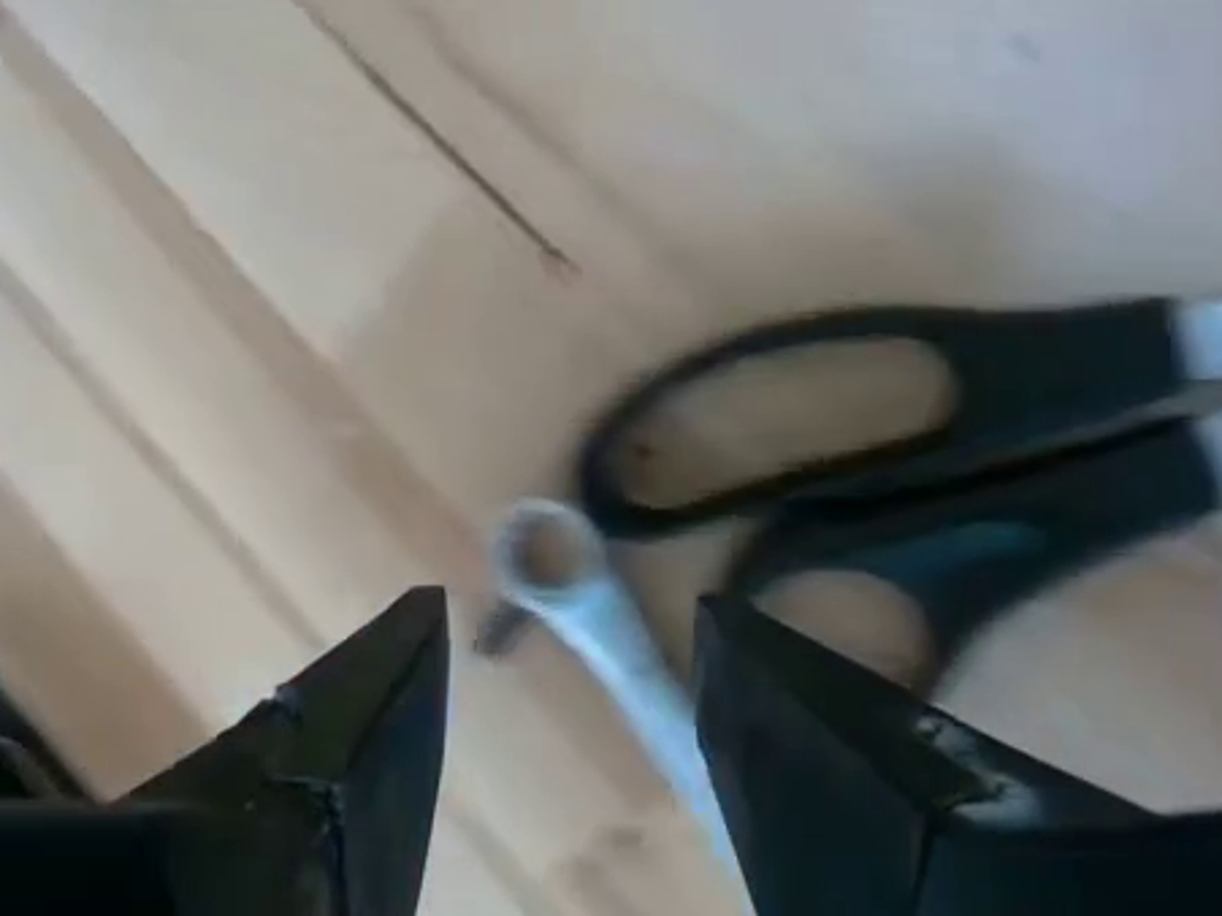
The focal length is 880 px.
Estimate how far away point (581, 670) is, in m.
0.161
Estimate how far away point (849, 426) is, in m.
0.132
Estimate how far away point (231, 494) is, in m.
0.184
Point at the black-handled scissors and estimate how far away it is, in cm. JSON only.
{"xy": [1082, 453], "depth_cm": 12.0}
